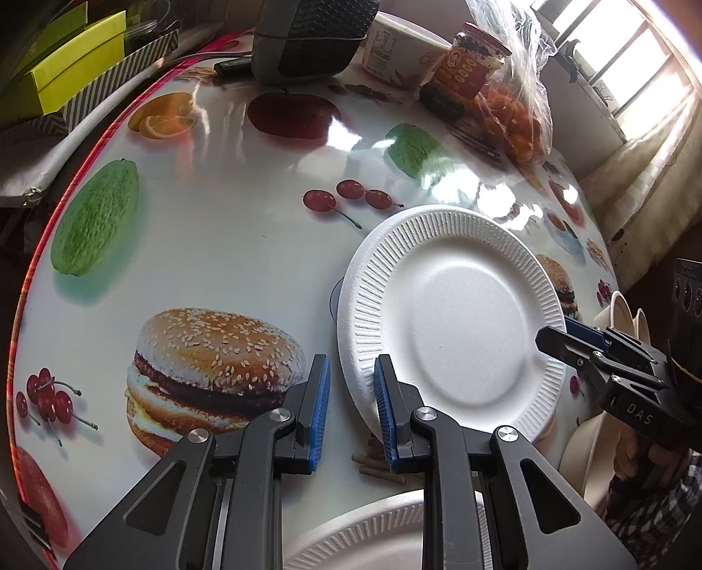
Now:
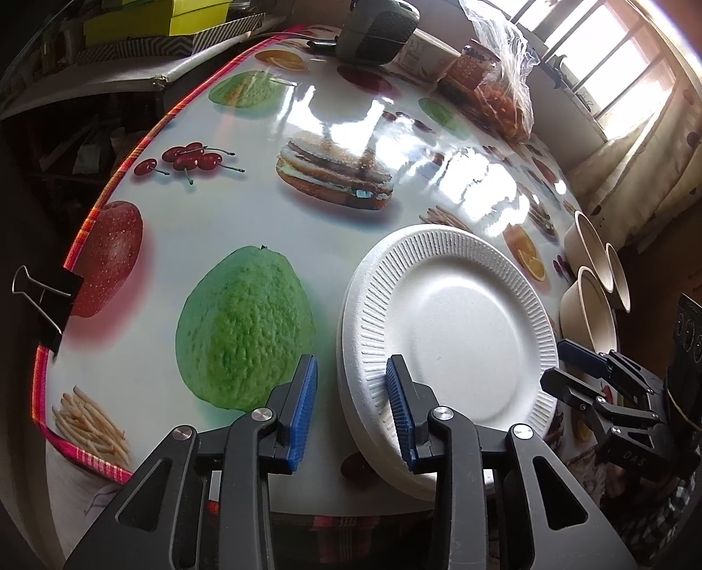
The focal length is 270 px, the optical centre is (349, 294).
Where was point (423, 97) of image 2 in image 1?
[396, 124]
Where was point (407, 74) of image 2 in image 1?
[374, 84]
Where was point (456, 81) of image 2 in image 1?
[447, 88]
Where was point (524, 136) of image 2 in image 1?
[543, 158]
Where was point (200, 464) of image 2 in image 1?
on the gripper
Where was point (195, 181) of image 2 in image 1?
[63, 438]
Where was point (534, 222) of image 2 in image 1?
hidden
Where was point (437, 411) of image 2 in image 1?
on the gripper
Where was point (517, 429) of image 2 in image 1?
on the gripper
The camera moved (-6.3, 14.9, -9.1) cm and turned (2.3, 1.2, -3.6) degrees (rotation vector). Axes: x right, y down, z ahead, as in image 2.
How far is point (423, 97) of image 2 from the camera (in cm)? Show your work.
Match in image 1: (396, 124)
Lens distortion: too large to triangulate
Depth by eye ≈ 32.5 cm
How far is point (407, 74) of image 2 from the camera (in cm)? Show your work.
Match in image 1: (374, 84)
Lens distortion: too large to triangulate
Depth by eye ≈ 35.7 cm
